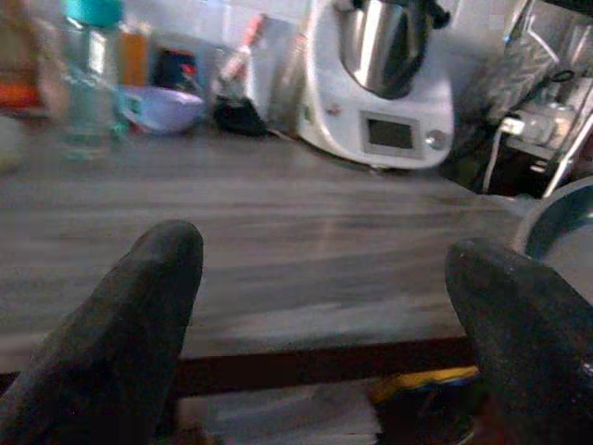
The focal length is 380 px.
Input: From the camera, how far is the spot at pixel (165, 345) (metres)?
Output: 0.077 metres
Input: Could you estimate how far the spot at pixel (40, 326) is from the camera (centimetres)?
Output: 20.2 centimetres
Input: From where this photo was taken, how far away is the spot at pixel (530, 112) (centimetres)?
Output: 80.9 centimetres
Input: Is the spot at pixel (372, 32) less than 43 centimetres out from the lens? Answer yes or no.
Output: no
